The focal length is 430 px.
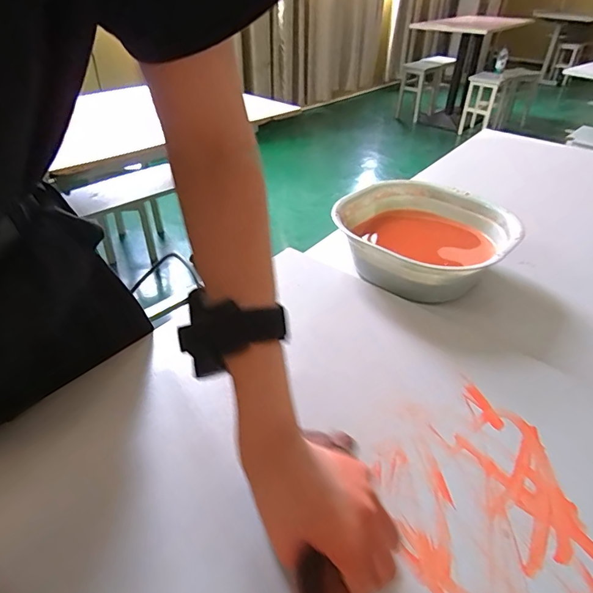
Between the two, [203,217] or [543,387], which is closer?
[203,217]

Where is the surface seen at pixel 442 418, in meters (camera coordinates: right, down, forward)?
(0.141, 0.118, 0.419)

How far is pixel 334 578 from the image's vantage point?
0.844ft

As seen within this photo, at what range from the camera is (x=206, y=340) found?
1.069 feet

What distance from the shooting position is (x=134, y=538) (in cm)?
33.6

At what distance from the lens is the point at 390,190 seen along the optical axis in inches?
27.09

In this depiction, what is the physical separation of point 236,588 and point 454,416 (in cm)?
24.4

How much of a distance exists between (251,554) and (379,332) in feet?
0.889

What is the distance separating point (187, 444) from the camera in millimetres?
390

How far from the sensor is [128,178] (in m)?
1.364

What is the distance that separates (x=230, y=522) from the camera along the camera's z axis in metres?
0.339

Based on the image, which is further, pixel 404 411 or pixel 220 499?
pixel 404 411

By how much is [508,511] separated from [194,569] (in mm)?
248

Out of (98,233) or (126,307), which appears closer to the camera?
(98,233)

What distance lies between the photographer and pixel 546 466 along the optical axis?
1.258 feet

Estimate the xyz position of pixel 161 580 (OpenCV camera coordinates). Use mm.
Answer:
(-97, 204, 311)

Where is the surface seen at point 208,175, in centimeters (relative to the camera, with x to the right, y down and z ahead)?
(-5.4, -7.4, 26.6)

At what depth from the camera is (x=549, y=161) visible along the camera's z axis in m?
1.132

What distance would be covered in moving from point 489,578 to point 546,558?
0.161 ft

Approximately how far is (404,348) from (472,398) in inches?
3.44

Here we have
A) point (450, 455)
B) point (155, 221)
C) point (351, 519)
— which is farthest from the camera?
point (155, 221)

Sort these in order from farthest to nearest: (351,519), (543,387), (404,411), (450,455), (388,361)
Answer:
(543,387), (388,361), (404,411), (450,455), (351,519)

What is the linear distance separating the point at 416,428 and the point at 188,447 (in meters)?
0.213
